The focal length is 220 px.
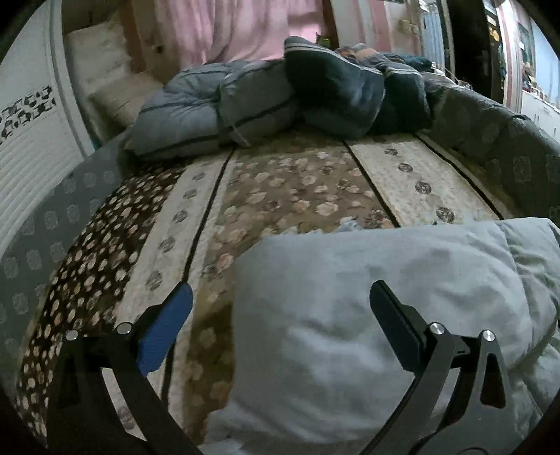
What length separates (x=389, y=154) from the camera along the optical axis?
590mm

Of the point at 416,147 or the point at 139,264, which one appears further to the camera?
the point at 416,147

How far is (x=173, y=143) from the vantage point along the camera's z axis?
77.9 cm

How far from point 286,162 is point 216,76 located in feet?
2.105

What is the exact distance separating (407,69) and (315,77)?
15.79 inches

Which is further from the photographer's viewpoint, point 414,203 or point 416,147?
point 416,147

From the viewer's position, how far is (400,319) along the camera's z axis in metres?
0.077

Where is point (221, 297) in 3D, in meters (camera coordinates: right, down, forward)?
(-0.099, 0.125, 0.342)

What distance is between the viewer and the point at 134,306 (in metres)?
0.348

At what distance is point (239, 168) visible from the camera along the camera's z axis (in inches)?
26.55

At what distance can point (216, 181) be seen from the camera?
25.27 inches

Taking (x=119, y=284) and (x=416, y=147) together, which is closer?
(x=119, y=284)

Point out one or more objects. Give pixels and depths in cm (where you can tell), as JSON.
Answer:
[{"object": "pale grey garment", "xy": [368, 315]}, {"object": "bed", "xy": [280, 182], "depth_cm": 55.5}]

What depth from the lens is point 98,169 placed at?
0.719 meters

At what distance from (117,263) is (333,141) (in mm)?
779

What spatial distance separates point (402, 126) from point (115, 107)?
63.03 inches

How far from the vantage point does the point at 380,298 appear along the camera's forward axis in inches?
3.87

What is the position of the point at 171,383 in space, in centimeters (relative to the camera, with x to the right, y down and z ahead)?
(-16.7, 24.5, 23.2)
